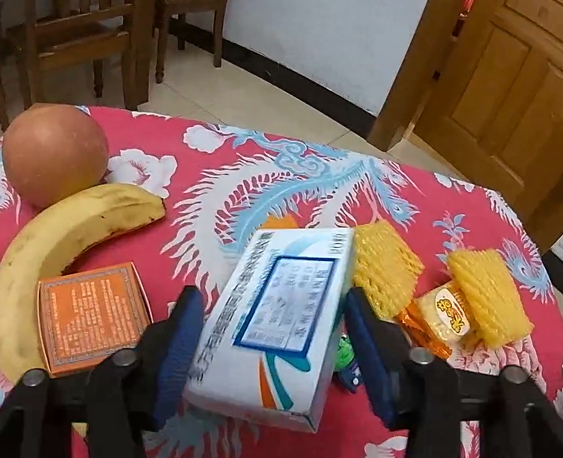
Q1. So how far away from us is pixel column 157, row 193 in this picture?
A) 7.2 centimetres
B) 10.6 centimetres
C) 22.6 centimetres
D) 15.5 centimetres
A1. C) 22.6 centimetres

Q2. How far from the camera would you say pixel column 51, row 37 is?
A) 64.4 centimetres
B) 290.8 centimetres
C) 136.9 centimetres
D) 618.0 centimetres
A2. A) 64.4 centimetres

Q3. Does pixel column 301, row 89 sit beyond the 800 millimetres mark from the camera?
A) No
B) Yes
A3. B) Yes

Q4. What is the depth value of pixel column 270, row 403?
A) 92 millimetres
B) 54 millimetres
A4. A) 92 millimetres

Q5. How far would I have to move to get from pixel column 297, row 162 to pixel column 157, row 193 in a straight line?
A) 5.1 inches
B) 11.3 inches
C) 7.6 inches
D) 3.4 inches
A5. A) 5.1 inches

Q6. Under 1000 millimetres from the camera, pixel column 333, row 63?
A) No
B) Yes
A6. A) No

